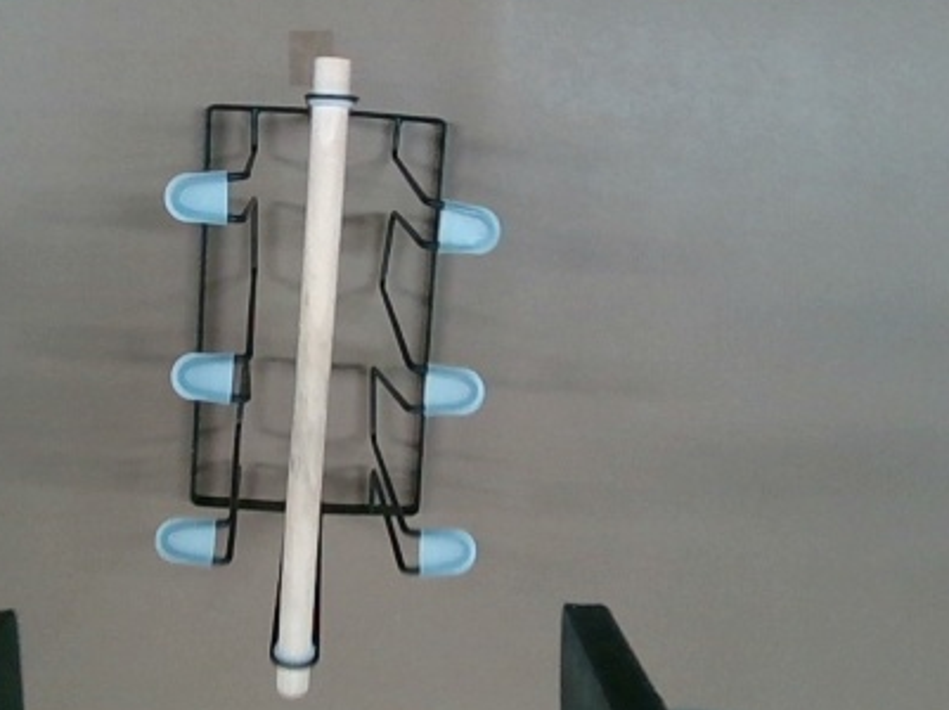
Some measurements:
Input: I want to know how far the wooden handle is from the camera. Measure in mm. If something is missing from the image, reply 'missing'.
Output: 337 mm
